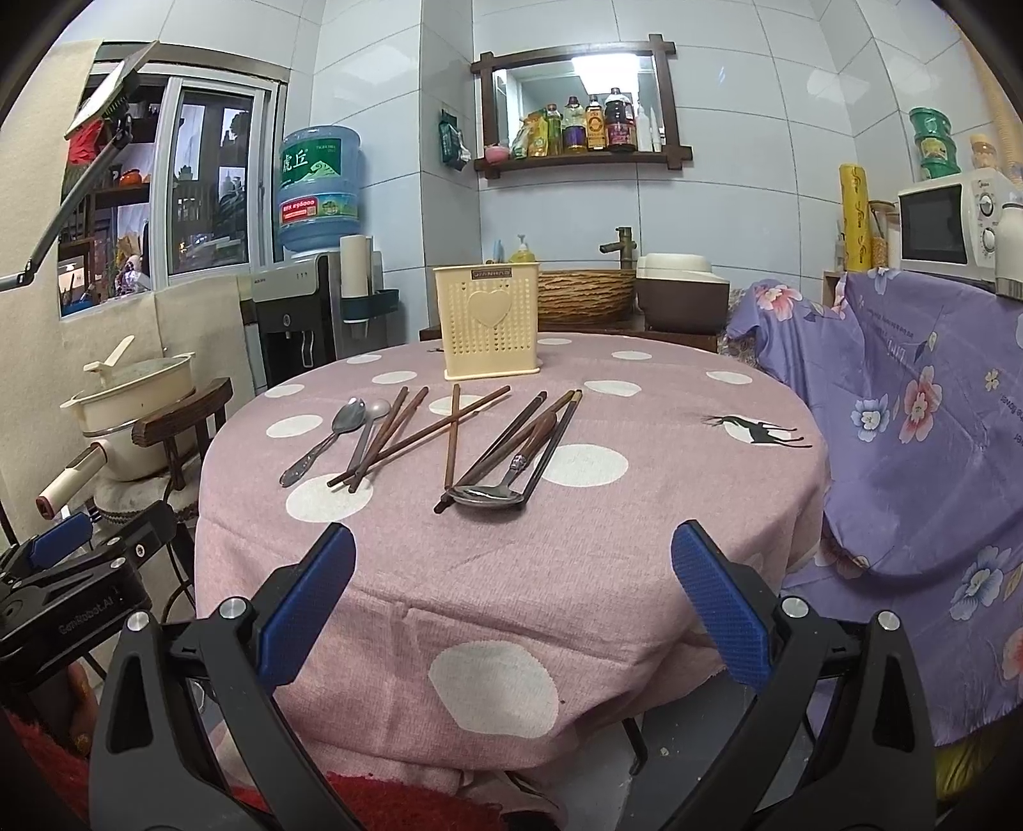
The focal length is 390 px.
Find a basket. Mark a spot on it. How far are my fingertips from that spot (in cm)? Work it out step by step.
Where the fingertips would meet: pixel (515, 521), depth ~ 12.9 cm
Basket: pixel (484, 304), depth ~ 50.2 cm
Forward = object depth - fingertip depth = 50.2 - 12.9 = 37.3 cm
Right of the fingertips ~ -3.7 cm
Down from the fingertips ~ -17.9 cm
Distance = sqrt(forward**2 + right**2 + down**2) = sqrt(37.3**2 + (-3.7)**2 + (-17.9)**2) = 41.5 cm
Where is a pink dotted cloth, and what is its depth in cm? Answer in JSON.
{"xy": [481, 638], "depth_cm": 16.2}
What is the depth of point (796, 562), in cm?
25.5
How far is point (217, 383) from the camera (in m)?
0.570
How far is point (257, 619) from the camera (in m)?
0.061
